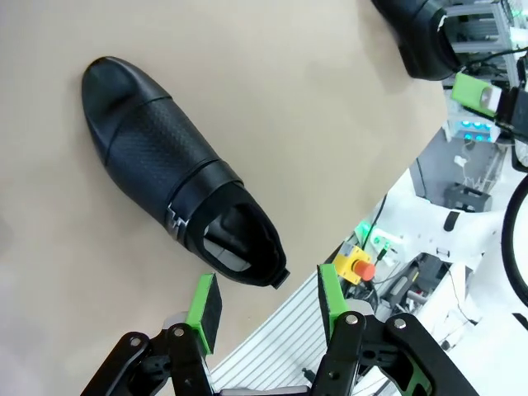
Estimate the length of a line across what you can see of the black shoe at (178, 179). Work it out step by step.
True size ≈ 8.2 cm
Edges: (144, 209), (213, 151)
Size in pixels = √((213 − 144)² + (209 − 151)²) = 90 px
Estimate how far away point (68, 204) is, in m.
0.255
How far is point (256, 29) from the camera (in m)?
0.313
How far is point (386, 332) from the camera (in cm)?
9.5
